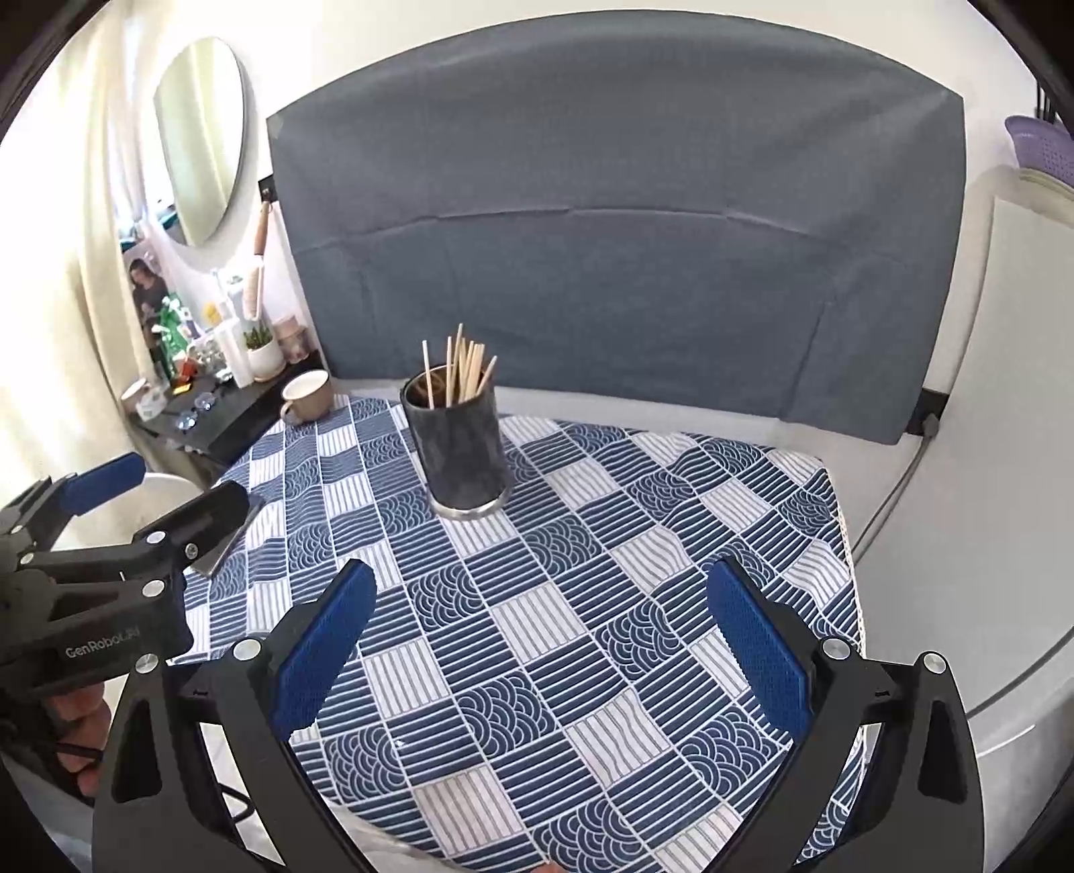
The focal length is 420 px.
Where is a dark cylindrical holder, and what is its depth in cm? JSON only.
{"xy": [456, 440], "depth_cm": 44.2}
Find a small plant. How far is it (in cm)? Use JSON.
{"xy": [259, 338], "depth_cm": 71.7}
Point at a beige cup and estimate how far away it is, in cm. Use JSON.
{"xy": [307, 395], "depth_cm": 67.6}
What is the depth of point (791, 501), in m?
0.479
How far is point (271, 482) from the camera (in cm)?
59.0
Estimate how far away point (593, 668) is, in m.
0.348
